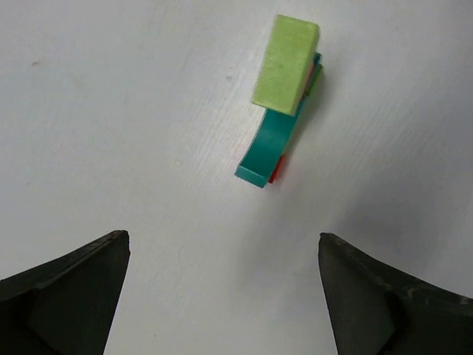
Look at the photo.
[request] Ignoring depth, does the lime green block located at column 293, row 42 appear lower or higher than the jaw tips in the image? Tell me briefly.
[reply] In the image, the lime green block located at column 293, row 42 appears higher than the jaw tips.
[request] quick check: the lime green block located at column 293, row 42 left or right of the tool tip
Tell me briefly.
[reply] Looks like right.
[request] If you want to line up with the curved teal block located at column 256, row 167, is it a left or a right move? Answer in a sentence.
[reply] That's right.
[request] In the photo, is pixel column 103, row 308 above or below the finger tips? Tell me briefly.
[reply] Pixel column 103, row 308 appears below the finger tips in the photo.
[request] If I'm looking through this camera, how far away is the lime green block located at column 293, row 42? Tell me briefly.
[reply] Somewhere near 7.5 inches.
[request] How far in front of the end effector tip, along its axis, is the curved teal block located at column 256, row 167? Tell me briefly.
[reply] Looks like 4.1 inches.
